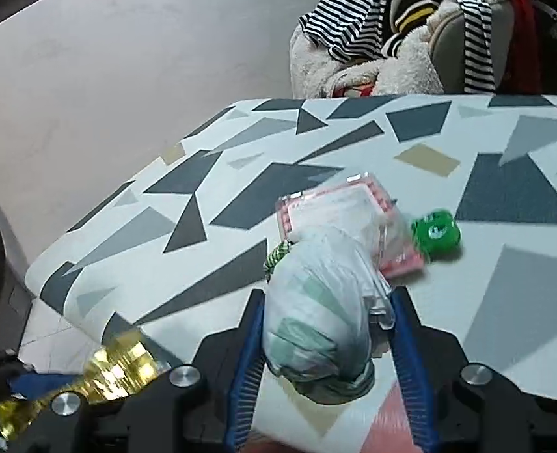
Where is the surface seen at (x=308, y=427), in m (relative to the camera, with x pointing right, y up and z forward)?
(0.016, -0.126, 0.228)

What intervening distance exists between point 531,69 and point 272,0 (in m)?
0.81

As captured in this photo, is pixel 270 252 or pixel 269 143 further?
pixel 269 143

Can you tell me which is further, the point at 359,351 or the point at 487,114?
the point at 487,114

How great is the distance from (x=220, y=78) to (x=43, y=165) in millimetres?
693

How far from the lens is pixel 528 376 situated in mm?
195

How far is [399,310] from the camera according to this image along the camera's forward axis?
0.350 feet

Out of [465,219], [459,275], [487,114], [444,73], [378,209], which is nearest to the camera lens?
[459,275]

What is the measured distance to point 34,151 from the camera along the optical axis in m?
1.18

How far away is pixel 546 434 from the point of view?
58 mm

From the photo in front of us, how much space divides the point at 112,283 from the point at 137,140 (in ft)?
3.13

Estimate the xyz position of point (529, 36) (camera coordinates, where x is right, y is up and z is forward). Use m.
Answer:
(0.625, 0.479, 0.781)

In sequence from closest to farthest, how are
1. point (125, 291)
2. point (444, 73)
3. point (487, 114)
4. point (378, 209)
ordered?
1. point (378, 209)
2. point (125, 291)
3. point (487, 114)
4. point (444, 73)

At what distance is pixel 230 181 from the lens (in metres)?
0.55

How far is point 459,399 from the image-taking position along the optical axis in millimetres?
71

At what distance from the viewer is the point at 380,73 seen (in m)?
0.87

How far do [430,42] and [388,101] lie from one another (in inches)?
7.79

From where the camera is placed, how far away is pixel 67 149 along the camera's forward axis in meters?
1.21

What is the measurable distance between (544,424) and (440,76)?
2.614ft

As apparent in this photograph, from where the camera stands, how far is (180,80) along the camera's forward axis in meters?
1.20

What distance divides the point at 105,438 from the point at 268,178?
0.47 metres

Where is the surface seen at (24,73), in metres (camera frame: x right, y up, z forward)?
(-0.853, 0.474, 1.051)

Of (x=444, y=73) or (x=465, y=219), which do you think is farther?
(x=444, y=73)
